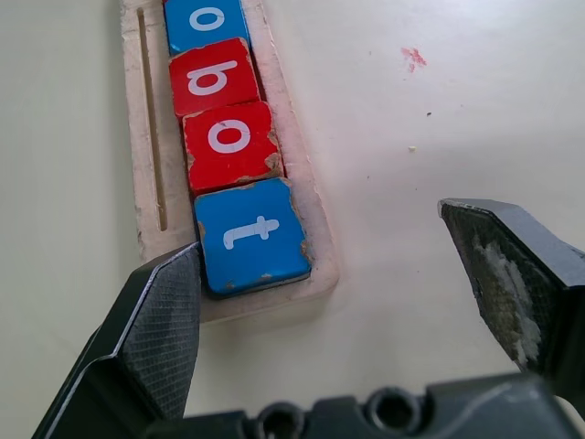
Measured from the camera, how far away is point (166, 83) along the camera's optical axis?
0.465ft

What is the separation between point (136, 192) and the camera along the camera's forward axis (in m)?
0.13

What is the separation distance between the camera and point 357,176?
0.449 ft

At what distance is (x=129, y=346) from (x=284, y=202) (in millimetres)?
64

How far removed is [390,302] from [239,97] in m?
0.09

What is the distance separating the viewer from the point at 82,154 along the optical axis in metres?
0.15

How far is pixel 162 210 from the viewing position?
0.12 m

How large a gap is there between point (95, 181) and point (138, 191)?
0.03 meters

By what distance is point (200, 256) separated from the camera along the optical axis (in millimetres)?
110

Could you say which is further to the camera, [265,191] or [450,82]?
[450,82]

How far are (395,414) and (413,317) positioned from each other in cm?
6.4

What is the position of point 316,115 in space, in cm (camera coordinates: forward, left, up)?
(14.7, -1.2, 4.3)

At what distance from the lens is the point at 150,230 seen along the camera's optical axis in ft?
0.39

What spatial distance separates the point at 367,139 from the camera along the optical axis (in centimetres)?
14.2

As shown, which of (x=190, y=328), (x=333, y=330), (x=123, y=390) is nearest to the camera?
(x=123, y=390)

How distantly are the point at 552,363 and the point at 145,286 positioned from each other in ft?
0.26

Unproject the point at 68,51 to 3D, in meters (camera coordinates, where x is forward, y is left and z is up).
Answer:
(0.165, 0.101, 0.078)

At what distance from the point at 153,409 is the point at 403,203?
10.2 centimetres

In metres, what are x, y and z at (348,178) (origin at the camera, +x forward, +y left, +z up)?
(0.137, -0.023, 0.016)

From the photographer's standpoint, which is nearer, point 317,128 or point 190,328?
point 190,328

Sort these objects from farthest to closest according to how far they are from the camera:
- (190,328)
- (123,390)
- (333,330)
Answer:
1. (333,330)
2. (190,328)
3. (123,390)

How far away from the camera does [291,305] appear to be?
12.1cm

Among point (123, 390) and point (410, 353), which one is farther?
point (410, 353)
